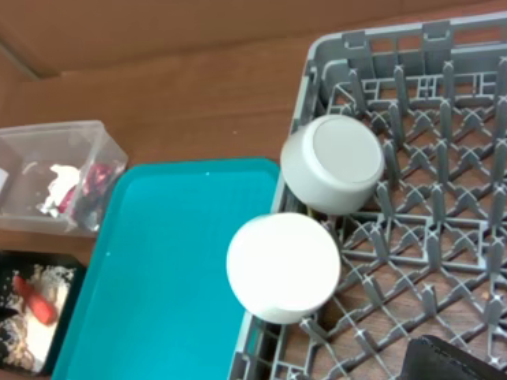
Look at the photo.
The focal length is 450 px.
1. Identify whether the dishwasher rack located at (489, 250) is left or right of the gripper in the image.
Right, judging by the image.
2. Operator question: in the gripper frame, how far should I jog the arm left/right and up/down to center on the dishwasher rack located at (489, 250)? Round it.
It's 28 cm right and 15 cm down in the gripper's frame.
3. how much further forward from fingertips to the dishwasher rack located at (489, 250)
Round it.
It's 28 cm.
